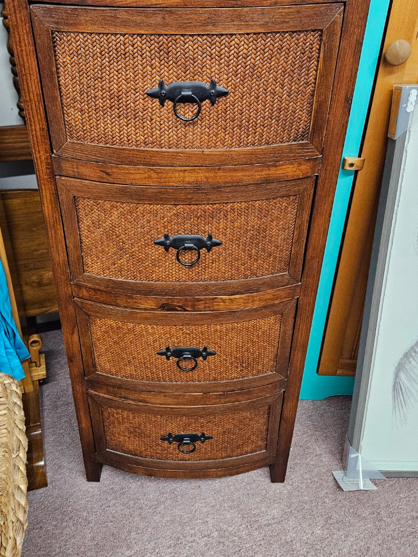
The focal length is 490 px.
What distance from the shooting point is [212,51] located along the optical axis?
67 centimetres

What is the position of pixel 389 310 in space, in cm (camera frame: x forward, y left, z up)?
(113, -41, -7)

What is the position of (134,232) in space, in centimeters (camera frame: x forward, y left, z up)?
(83, 13, 8)

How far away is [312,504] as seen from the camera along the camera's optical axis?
4.08 ft

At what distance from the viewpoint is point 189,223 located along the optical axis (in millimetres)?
822

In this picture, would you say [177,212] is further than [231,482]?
No

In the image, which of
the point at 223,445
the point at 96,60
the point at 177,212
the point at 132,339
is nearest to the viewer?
the point at 96,60

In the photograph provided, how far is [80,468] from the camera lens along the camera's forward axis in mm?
1288

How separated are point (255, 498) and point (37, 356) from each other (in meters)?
0.68

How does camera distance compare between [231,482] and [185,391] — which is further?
[231,482]

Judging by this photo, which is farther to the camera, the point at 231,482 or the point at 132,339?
the point at 231,482

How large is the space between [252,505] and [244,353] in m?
0.47

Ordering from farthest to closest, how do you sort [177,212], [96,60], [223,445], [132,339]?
1. [223,445]
2. [132,339]
3. [177,212]
4. [96,60]

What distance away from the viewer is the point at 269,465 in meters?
1.27

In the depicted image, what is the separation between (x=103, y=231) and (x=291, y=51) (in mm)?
417

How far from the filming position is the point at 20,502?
3.03 ft

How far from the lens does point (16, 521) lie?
0.91 meters

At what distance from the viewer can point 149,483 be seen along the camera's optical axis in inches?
50.1

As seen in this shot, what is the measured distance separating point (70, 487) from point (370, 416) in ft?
2.51

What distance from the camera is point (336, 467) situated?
133 cm

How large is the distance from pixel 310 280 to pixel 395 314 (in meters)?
0.33

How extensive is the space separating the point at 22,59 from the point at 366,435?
113cm

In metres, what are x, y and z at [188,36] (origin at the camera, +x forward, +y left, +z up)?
(0.66, 0.03, 0.34)
